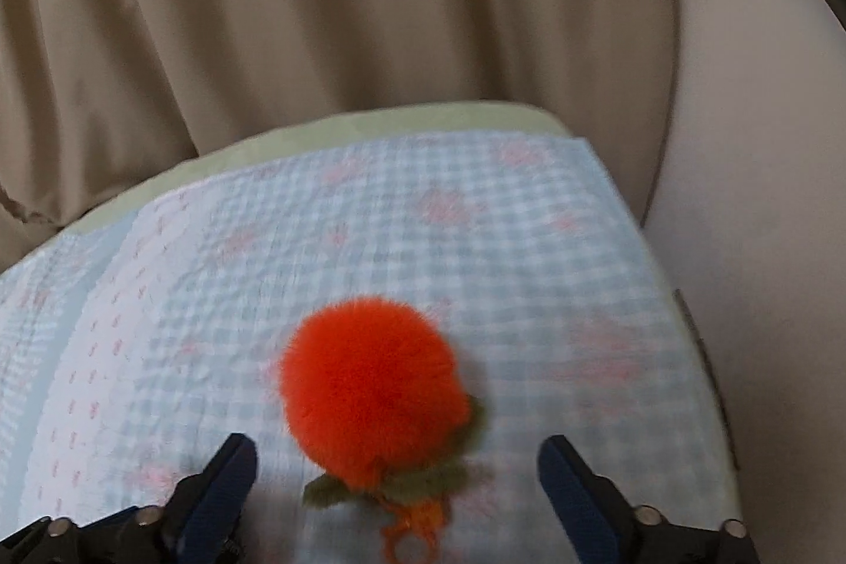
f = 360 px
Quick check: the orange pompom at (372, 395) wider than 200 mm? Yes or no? no
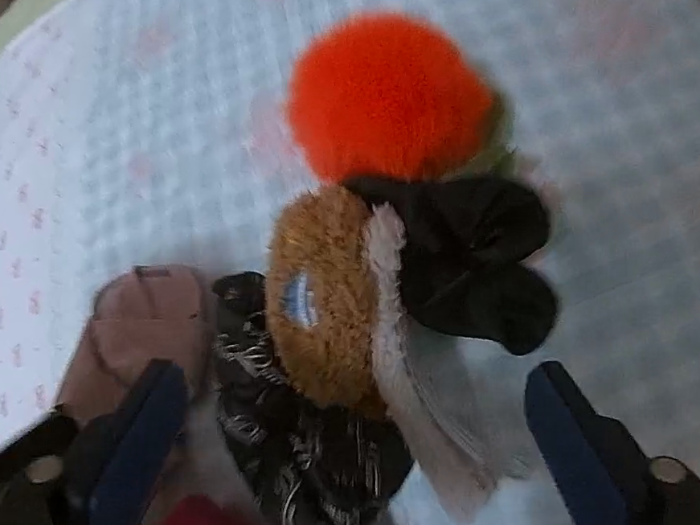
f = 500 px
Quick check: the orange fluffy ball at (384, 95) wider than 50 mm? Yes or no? yes
